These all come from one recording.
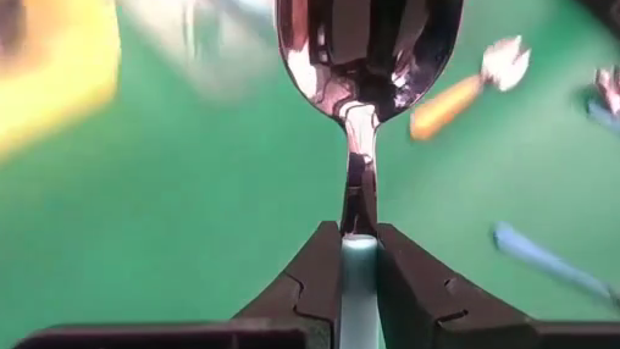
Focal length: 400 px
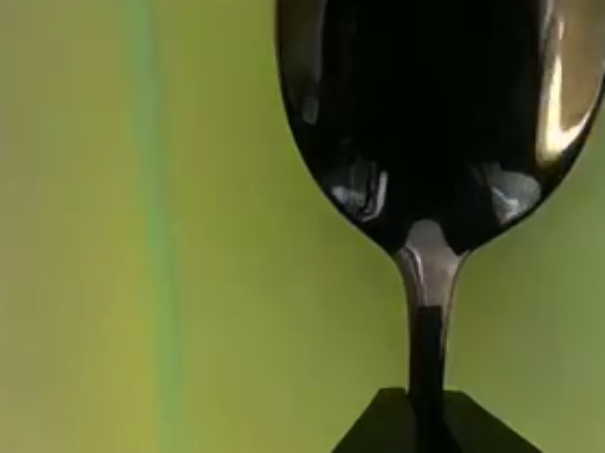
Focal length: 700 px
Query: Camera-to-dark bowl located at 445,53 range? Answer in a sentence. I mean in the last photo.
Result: From the lens, the dark bowl located at 445,53 is about 0.082 meters away.
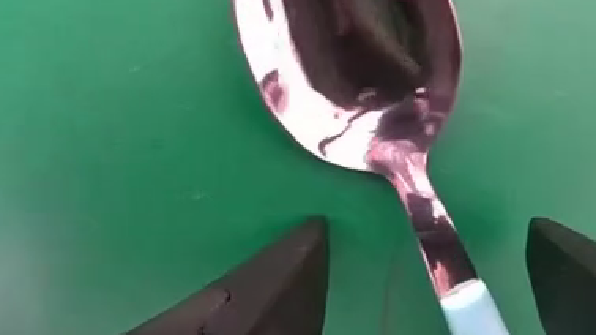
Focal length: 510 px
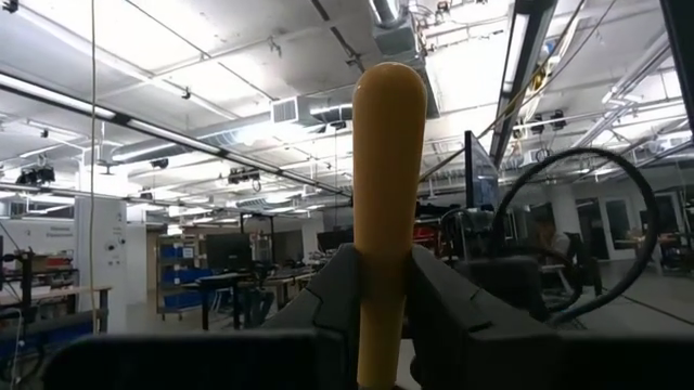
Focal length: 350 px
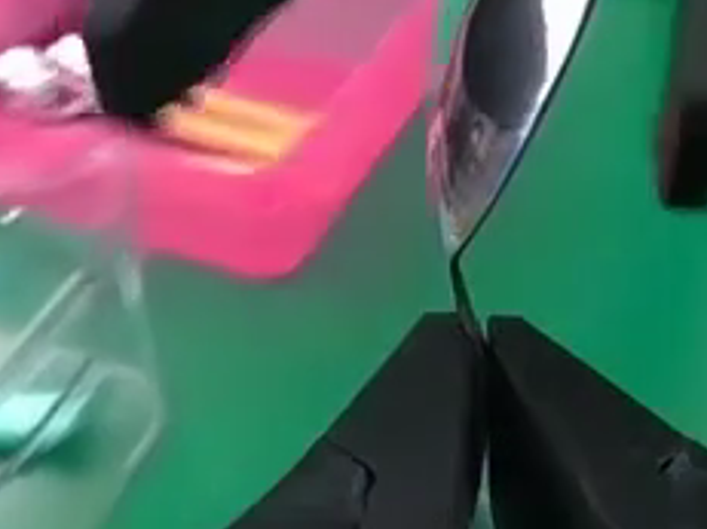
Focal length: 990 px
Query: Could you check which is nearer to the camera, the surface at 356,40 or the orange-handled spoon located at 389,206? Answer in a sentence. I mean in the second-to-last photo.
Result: Of the surface at 356,40 and the orange-handled spoon located at 389,206, the lower depth value goes to the orange-handled spoon located at 389,206.
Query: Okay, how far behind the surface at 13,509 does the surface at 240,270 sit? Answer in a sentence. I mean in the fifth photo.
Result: The difference in camera distance, the surface at 240,270 minus the surface at 13,509, is 0.075 meters.
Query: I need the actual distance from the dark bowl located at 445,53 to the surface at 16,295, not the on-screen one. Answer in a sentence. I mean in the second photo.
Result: From the dark bowl located at 445,53 to the surface at 16,295 it is 0.081 meters.
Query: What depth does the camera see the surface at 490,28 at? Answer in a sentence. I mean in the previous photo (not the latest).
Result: From where the picture was taken, the surface at 490,28 is about 3.092 meters away.
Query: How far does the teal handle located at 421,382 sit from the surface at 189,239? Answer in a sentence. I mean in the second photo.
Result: The surface at 189,239 and the teal handle located at 421,382 are 0.042 meters apart.
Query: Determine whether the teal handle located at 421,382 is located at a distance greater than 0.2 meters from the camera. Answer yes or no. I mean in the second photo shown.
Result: no
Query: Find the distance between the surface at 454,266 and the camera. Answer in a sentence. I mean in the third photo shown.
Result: The surface at 454,266 is at a depth of 0.092 meters.
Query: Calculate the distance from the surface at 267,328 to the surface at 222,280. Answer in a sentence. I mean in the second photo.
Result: The vector from the surface at 267,328 to the surface at 222,280 has a length of 0.010 meters.
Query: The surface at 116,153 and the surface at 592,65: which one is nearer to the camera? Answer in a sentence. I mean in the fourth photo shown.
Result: Comparing how far the surface at 116,153 and the surface at 592,65 are from the camera, the nearer is the surface at 592,65.
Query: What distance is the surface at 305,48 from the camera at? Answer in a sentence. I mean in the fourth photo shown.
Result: From the lens, the surface at 305,48 is about 3.264 meters away.
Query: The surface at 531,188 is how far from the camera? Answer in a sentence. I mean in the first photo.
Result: Seen from the camera, the surface at 531,188 lies at a depth of 0.383 meters.
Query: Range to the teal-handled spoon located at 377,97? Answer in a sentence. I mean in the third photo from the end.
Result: The scene depth at the teal-handled spoon located at 377,97 is 0.087 meters.
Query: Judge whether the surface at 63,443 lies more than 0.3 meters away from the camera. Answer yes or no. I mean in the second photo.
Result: no
